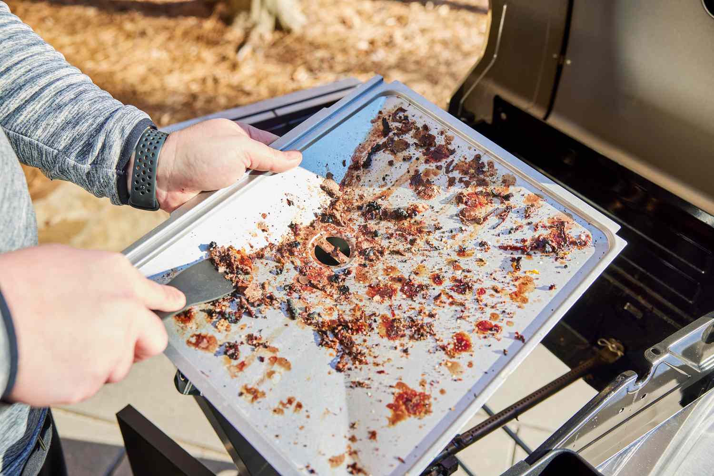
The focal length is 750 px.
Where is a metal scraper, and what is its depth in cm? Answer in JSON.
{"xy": [199, 286], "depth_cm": 62.3}
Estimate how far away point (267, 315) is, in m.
0.627
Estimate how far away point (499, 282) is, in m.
0.641
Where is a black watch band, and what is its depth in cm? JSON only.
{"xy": [146, 170], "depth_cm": 68.7}
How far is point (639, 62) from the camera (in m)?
0.744
